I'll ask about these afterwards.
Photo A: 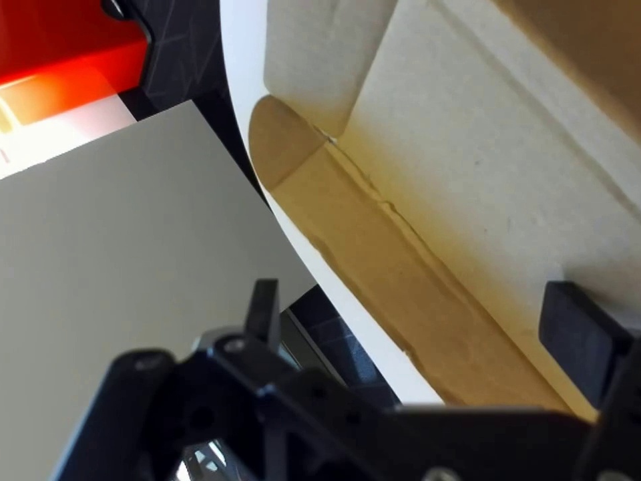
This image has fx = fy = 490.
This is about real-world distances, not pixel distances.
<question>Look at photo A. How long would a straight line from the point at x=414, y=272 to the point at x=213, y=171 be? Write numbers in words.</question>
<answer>Four feet</answer>
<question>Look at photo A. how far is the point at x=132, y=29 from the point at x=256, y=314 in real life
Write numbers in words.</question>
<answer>Six feet</answer>
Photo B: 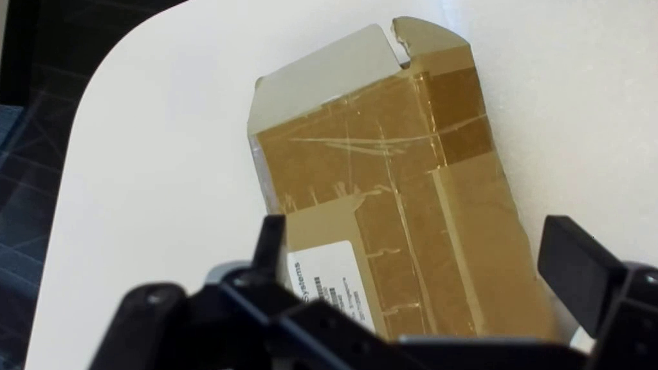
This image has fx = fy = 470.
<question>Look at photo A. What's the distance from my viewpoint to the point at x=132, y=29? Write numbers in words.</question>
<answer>Six feet</answer>
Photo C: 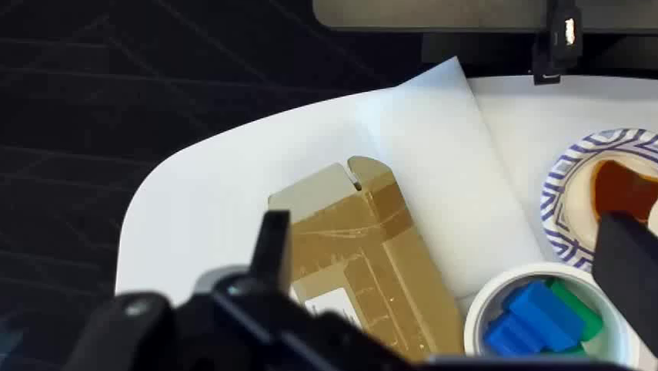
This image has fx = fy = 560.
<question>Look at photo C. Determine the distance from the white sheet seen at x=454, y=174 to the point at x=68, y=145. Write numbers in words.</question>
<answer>Four feet</answer>
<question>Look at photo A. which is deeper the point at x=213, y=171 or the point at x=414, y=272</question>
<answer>The point at x=213, y=171</answer>
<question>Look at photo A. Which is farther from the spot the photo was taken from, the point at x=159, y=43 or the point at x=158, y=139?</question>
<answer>The point at x=159, y=43</answer>
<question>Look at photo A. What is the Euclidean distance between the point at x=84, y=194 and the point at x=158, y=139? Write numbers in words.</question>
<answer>One foot</answer>
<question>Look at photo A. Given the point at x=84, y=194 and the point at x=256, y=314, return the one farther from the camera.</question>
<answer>The point at x=84, y=194</answer>
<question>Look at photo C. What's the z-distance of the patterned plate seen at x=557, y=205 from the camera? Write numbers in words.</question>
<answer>Two feet</answer>
